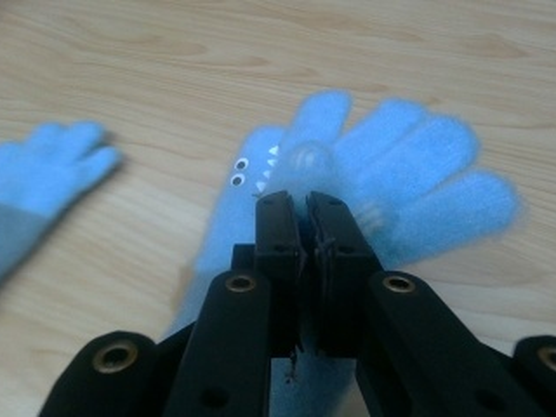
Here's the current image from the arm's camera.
(1) From where this photo was taken, how far away is the spot at x=492, y=270?
[a] 18.3 cm [b] 71.6 cm [c] 36.2 cm
Solution: a
(2) Checking: how far is the spot at x=461, y=119 from my camera right now?
[a] 44.4 cm [b] 23.3 cm [c] 161.7 cm [d] 84.7 cm
Solution: b
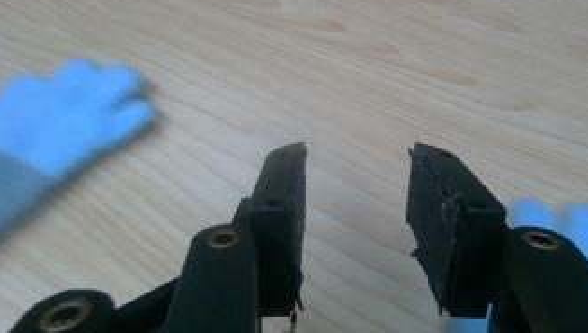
(3) From where this photo was taken, how far away is the glove at x=38, y=137?
[a] 34.8 cm [b] 18.9 cm [c] 64.2 cm
Solution: b
(4) Checking: how far is the spot at x=531, y=207 from my camera right now?
[a] 16.6 cm [b] 28.9 cm
Solution: a
